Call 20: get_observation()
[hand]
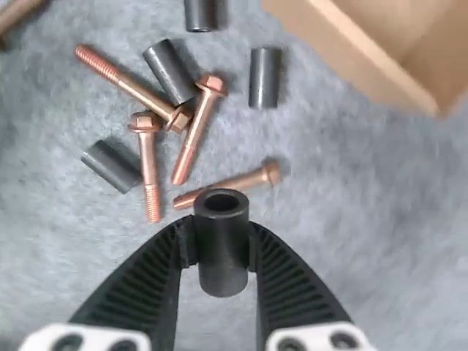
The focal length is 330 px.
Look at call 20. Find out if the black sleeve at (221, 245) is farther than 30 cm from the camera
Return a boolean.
False

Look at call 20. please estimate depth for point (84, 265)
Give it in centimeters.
24.2

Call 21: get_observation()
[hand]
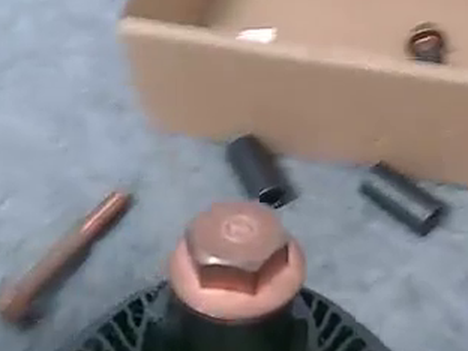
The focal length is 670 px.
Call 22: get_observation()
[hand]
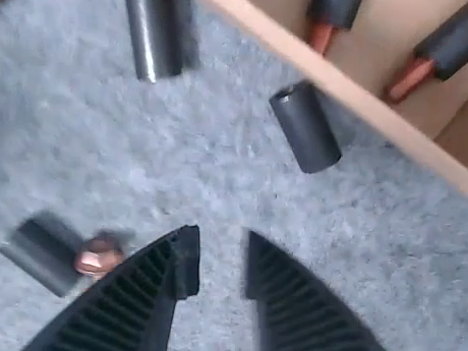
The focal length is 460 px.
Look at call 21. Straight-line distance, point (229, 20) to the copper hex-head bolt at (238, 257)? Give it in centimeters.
30.4

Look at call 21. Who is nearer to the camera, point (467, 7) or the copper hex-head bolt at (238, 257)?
copper hex-head bolt at (238, 257)

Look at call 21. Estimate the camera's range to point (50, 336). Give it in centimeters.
29.1

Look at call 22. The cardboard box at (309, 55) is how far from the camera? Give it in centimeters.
11.9

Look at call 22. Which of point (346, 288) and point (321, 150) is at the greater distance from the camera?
point (346, 288)

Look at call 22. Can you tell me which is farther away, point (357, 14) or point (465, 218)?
point (465, 218)

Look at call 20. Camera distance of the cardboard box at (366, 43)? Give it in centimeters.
13.8

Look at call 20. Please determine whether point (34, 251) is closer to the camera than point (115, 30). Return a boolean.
False

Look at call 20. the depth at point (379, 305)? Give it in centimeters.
26.8

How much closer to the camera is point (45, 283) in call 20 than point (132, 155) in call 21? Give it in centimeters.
9.9

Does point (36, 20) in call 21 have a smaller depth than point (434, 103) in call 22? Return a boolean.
False

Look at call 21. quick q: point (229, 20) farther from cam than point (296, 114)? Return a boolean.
True

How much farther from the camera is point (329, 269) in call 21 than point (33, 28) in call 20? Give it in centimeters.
10.2

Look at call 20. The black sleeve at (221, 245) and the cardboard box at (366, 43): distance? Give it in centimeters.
10.1

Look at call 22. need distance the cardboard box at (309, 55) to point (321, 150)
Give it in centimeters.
7.1

